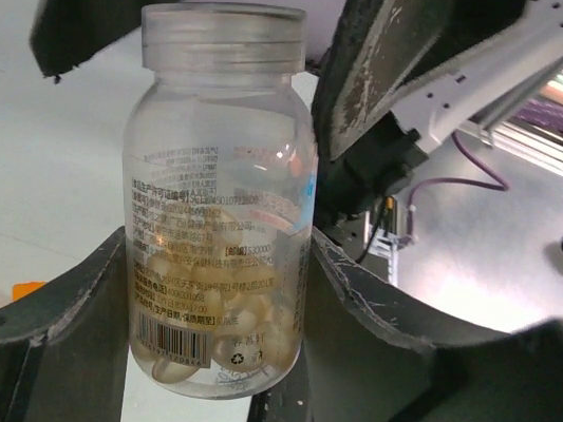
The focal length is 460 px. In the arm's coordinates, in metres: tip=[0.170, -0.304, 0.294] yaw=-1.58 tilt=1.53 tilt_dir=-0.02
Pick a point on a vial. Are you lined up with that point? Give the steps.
Vial: pixel (220, 155)
Where the gripper would land if lowered vertically: (223, 237)
Gap right in the picture ~ -0.015 m
Gap up in the picture ~ -0.012 m (measured in the arm's xy plane; from this camera angle, the point appears above the landing spot)
Picture right, in the arm's axes = (cos(yaw), sin(yaw)) = (cos(-1.58), sin(-1.58)) = (-0.009, -1.000)
Picture up, in the arm's axes = (-sin(yaw), cos(yaw)) = (1.000, -0.009)
Move = gap right * picture right + gap up * picture up = -0.015 * (-0.009, -1.000) + (-0.012) * (1.000, -0.009) = (-0.012, 0.015) m
Goal = tip + move = (0.170, -0.304) + (-0.012, 0.015) = (0.158, -0.289) m
Length of the move = sqrt((-0.012)**2 + 0.015**2) = 0.019 m
Lined up (within 0.02 m)? 0.019 < 0.02, so yes
